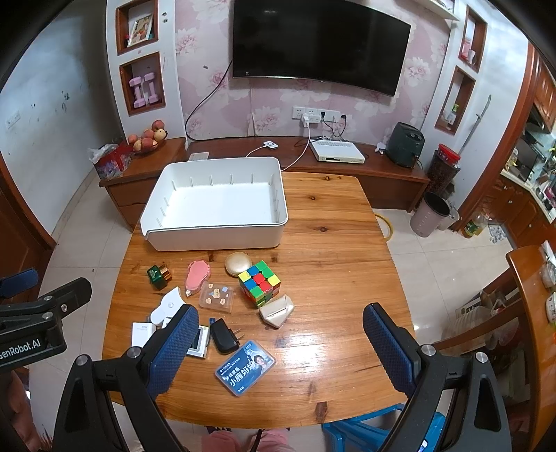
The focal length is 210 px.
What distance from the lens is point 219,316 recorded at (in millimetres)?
368

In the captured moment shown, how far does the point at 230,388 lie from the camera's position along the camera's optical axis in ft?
0.883

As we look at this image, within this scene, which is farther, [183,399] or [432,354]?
[183,399]

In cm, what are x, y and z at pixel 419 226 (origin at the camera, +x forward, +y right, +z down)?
(135.6, 102.5, -14.5)

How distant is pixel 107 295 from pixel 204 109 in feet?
4.315

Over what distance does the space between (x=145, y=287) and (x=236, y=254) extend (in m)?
0.211

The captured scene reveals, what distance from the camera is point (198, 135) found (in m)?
1.273

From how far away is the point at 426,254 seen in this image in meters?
1.301

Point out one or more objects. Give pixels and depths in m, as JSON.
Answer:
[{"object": "blue flat card case", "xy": [245, 367], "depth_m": 0.292}, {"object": "multicoloured puzzle cube", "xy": [259, 283], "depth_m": 0.356}, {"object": "black plug adapter", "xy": [225, 335], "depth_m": 0.327}, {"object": "beige wedge-shaped box", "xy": [277, 310], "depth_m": 0.360}]

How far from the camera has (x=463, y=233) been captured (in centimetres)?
145.6

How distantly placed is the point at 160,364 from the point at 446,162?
175.4 cm

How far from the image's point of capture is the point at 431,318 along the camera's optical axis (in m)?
1.027

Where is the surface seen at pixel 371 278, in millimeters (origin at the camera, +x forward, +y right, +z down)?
(437, 196, 72)

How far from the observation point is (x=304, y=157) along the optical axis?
121.1 cm

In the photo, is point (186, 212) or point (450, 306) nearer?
point (186, 212)

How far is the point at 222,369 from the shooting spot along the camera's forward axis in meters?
0.285

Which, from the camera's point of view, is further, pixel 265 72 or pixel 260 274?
pixel 265 72

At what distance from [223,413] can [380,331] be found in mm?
328
